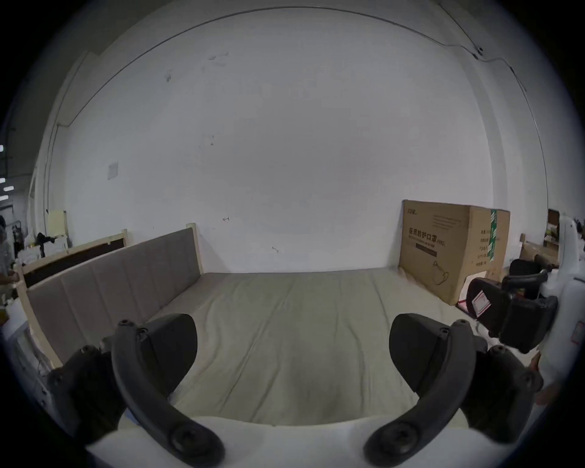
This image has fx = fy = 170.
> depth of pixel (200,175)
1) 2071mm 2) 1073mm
2
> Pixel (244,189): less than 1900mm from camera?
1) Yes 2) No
1
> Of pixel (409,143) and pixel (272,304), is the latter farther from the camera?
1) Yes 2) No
2
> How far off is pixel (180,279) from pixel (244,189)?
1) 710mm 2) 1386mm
1
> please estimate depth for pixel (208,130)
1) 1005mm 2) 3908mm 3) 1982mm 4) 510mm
1
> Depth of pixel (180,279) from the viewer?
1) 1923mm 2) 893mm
2
